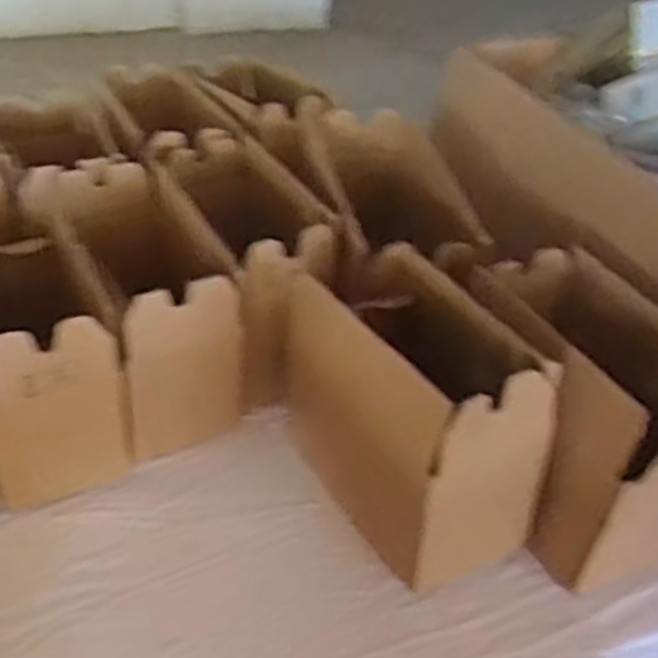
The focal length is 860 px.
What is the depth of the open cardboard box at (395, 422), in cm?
64.3
